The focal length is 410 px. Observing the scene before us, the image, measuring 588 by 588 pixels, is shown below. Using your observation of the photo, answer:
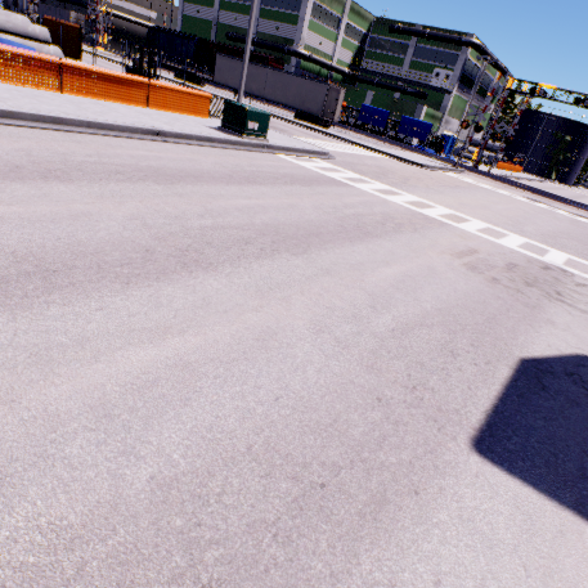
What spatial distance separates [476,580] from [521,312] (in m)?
5.89

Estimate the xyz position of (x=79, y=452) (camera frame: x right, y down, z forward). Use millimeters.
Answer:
(-1389, 1038, 2685)

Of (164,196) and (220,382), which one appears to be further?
(164,196)

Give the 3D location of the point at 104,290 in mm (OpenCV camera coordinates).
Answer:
(-2032, -20, 4605)

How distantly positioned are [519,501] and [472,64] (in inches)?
2886

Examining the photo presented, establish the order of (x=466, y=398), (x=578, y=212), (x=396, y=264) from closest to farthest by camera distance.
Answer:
(x=466, y=398), (x=396, y=264), (x=578, y=212)

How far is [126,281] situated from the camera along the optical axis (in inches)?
193

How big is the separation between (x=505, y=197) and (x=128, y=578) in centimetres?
2987

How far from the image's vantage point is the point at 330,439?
3.28m

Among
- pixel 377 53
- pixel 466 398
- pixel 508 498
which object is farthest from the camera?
pixel 377 53

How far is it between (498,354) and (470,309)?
56.2 inches

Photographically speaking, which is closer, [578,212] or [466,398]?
[466,398]

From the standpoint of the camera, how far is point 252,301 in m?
5.16

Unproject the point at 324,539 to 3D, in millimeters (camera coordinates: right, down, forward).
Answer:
(197, 1551, 2464)

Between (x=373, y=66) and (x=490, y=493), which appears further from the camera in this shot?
(x=373, y=66)

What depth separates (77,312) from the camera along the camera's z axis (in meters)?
4.12

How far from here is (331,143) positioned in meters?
29.1

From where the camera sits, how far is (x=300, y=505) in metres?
2.66

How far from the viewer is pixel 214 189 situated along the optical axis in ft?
31.8

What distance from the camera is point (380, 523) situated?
8.71 feet

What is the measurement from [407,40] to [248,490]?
74023 mm

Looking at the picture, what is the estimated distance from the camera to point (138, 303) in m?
4.52

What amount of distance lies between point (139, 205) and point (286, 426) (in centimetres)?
553
